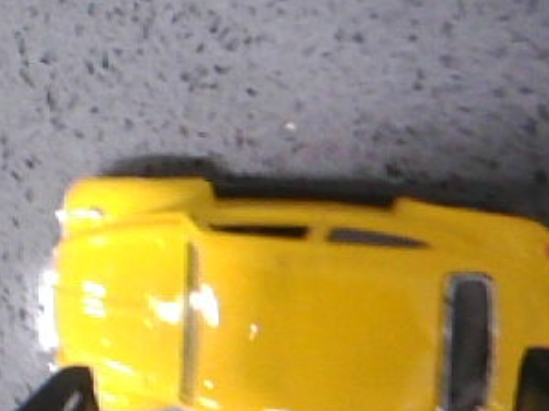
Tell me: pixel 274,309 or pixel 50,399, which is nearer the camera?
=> pixel 50,399
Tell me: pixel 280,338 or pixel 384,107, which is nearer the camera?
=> pixel 280,338
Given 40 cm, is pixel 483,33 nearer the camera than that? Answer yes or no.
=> yes
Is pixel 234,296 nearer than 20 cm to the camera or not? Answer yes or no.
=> yes
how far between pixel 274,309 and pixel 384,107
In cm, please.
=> 5.4 cm
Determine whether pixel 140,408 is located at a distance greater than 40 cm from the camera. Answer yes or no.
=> no
